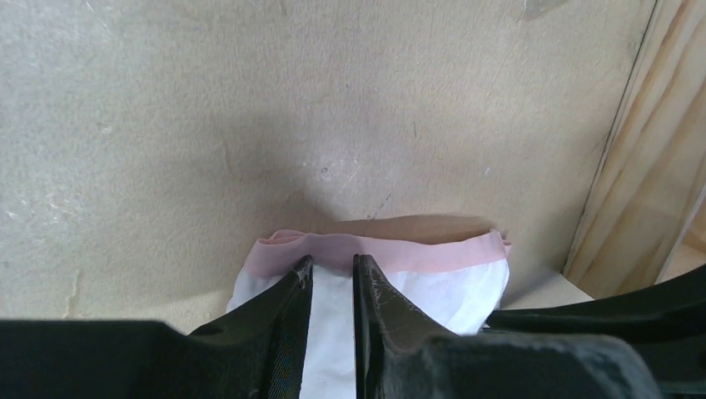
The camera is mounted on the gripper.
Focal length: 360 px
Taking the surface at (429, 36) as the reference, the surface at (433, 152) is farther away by 2.4 cm.
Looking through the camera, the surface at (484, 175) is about 17.3 cm away.
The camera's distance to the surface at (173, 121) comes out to 10.9 cm.
